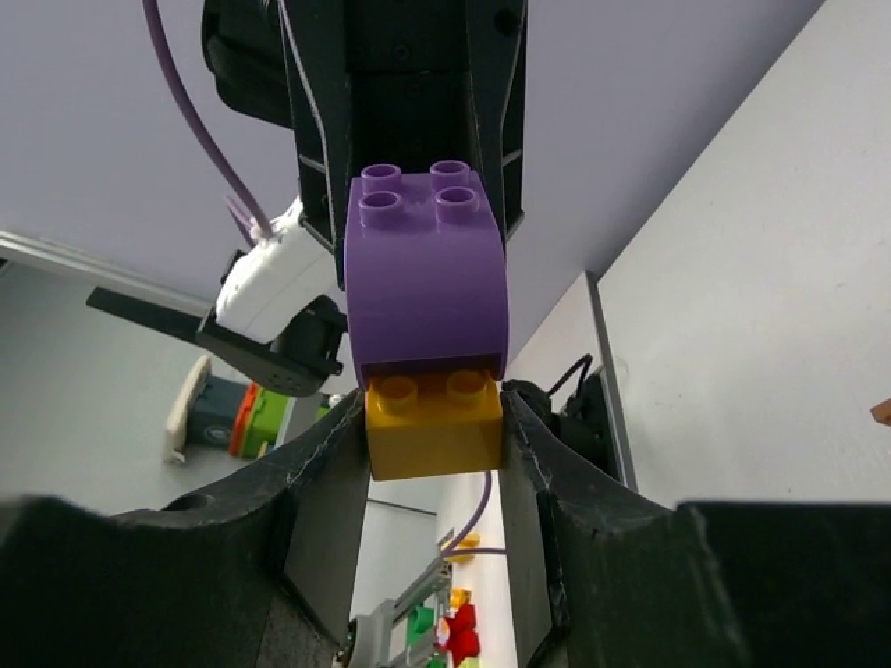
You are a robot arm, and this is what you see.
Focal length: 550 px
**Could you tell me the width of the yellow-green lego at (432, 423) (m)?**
About 0.029 m across.

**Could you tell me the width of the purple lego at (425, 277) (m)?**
About 0.029 m across.

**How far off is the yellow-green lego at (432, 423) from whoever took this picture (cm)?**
11.4 cm or so.

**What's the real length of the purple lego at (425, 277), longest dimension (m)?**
Around 0.045 m long.

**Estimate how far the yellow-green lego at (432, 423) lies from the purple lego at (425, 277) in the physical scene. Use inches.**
Roughly 1.2 in in a straight line.

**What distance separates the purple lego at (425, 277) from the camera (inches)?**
That's 4.0 in.

